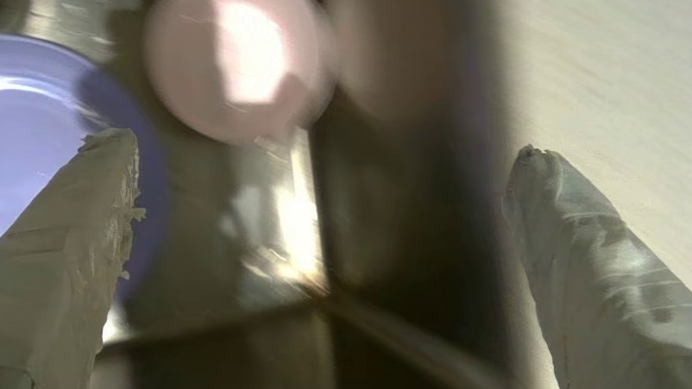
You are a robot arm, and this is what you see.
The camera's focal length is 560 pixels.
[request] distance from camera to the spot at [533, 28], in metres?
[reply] 0.261
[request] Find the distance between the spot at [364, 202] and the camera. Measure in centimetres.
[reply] 37.5
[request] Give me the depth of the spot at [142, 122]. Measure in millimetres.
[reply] 375
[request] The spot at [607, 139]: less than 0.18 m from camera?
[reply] No.
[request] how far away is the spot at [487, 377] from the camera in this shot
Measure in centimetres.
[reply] 28.7
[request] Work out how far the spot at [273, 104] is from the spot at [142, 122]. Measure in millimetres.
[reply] 95
